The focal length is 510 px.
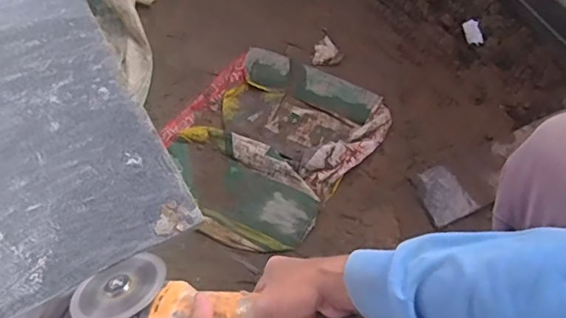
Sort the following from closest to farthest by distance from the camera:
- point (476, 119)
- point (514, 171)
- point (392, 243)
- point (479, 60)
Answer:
point (514, 171) → point (392, 243) → point (476, 119) → point (479, 60)

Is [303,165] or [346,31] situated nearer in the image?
[303,165]

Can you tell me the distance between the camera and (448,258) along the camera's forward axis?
390mm

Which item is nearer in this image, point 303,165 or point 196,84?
point 303,165

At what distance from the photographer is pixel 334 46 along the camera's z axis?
3.517 ft

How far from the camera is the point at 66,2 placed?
83.2cm

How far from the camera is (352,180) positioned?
0.904m

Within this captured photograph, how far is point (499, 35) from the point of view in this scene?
107.1cm

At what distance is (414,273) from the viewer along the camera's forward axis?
0.406 m

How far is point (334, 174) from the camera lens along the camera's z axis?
0.913 meters

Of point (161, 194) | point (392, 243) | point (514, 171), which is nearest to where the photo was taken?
point (514, 171)

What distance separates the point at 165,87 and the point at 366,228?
0.485 m

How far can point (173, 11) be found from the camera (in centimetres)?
114.8

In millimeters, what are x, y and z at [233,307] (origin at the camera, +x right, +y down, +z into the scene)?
(-50, 149, 515)

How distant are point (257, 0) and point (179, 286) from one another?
0.782 metres

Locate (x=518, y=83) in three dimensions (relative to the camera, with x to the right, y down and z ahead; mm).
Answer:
(462, -149, 1006)

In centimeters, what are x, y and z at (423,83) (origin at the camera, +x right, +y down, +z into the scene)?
(28.0, -15.2, 102.5)

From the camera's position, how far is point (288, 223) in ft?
2.789

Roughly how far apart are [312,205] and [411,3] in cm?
55.5

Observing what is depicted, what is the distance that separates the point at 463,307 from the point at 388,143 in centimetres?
59.1

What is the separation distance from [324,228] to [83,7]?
531mm

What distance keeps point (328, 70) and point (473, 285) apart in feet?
2.373

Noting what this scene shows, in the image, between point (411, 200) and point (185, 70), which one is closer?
point (411, 200)
